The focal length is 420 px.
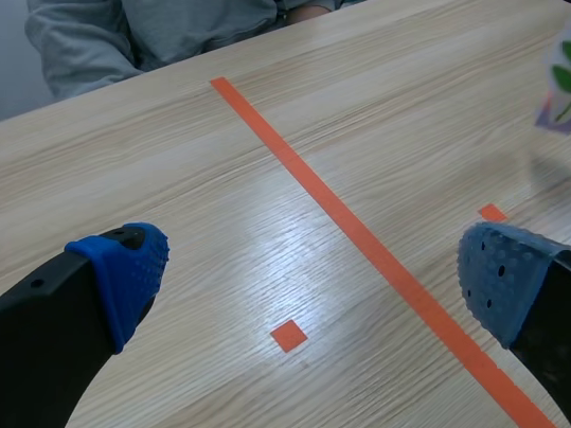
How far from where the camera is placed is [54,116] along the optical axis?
482mm

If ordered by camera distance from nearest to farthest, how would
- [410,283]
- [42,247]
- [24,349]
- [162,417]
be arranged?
[24,349] < [162,417] < [410,283] < [42,247]

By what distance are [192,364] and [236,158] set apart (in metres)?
0.21

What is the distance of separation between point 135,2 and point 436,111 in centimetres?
43.6

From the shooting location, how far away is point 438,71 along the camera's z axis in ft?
1.68

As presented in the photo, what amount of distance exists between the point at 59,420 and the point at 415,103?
0.47 meters

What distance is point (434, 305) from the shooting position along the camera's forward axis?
1.063ft

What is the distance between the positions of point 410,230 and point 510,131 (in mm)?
179

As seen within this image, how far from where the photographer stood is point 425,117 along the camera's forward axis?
46.2 cm

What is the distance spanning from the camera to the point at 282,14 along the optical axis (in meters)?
0.69

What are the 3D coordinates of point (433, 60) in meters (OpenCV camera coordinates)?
(0.186, -0.193, 0.528)

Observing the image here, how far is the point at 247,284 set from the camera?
1.117 feet

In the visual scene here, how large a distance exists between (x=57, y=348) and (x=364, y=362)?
10.12 inches

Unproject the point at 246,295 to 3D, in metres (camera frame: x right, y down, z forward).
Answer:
(-0.032, 0.065, 0.334)

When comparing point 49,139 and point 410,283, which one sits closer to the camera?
point 410,283

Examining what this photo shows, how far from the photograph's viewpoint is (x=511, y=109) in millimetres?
466

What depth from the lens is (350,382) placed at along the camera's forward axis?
0.951 ft

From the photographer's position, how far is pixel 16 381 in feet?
0.22

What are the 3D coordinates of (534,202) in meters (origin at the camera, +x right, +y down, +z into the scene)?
(0.229, -0.010, 0.383)

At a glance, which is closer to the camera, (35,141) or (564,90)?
(564,90)

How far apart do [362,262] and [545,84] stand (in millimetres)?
339

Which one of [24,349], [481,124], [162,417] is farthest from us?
[481,124]

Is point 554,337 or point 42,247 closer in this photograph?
point 554,337
